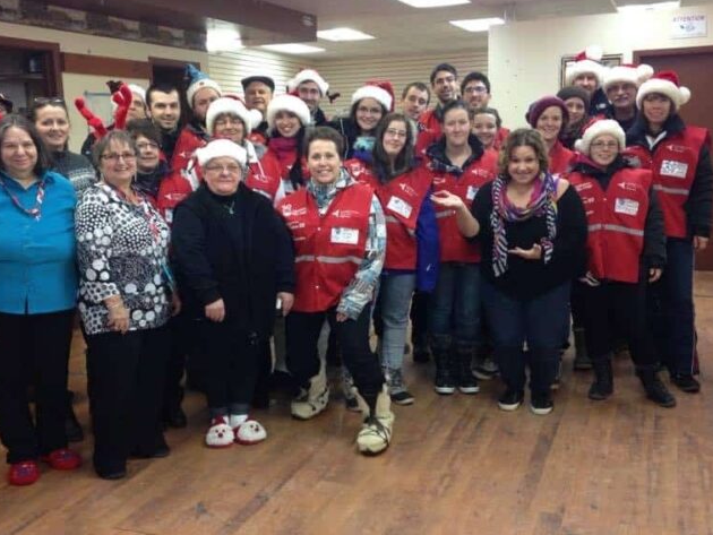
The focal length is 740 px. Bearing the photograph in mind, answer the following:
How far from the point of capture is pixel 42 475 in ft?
10.3

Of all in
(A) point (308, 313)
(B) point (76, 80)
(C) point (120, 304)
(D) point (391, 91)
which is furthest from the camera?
(B) point (76, 80)

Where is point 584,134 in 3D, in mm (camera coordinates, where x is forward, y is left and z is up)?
(3812, -1166, 684)

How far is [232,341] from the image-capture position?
328 centimetres

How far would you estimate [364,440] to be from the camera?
3.27 metres

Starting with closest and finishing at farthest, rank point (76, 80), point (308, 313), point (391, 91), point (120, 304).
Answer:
point (120, 304) < point (308, 313) < point (391, 91) < point (76, 80)

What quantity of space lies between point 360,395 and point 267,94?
203 cm

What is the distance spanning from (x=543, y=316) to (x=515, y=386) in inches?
16.5

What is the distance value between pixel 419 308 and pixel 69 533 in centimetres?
237

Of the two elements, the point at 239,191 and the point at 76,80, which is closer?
the point at 239,191

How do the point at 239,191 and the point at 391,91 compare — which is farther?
the point at 391,91

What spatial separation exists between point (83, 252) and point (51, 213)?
0.68 feet

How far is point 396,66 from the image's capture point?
13053 millimetres

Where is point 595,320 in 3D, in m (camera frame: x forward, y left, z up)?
(3.78, -1.20, -0.27)

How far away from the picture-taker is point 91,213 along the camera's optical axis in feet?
9.41

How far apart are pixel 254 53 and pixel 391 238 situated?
8924 millimetres

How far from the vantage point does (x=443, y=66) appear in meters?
4.72

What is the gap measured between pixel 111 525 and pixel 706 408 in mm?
2803

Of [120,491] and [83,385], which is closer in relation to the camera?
[120,491]

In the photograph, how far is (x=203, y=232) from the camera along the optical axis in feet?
10.3

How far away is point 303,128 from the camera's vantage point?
3896 mm

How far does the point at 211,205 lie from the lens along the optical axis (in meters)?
3.18

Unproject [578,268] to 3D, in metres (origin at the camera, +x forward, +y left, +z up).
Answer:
(3.56, -1.06, 0.00)
